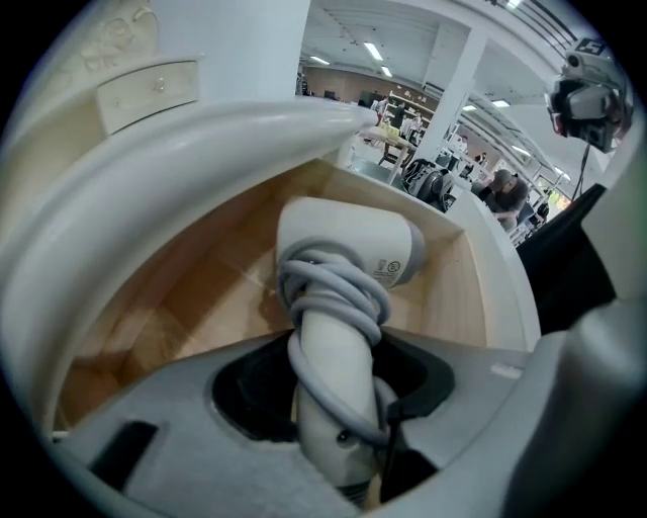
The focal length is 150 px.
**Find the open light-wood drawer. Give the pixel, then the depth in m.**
(191, 298), 0.12 m

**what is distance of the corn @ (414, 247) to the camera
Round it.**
no corn in view

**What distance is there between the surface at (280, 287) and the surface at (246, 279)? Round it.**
approx. 0.07 m

